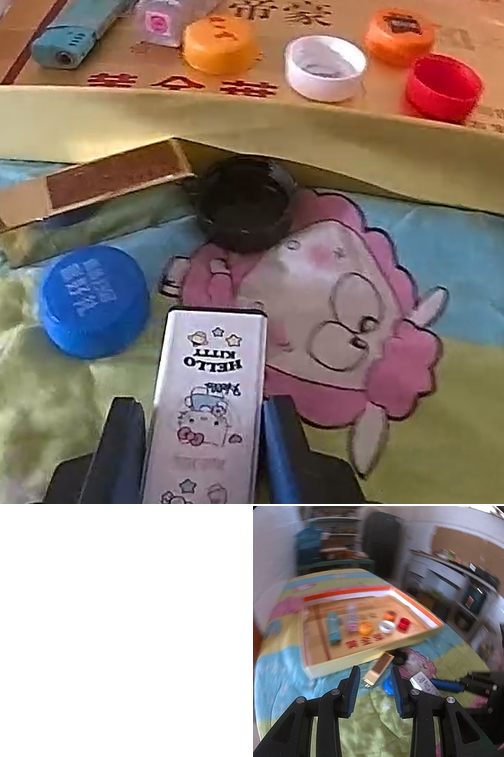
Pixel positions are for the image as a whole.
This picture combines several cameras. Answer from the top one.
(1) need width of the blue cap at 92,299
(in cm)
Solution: 3.1 centimetres
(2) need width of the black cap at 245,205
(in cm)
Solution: 3.1 centimetres
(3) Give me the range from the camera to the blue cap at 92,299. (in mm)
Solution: 138 millimetres
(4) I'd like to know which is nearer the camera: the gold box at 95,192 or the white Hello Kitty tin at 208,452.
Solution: the white Hello Kitty tin
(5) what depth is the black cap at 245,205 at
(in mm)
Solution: 162 millimetres
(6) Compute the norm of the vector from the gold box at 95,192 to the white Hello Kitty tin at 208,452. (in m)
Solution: 0.081 metres
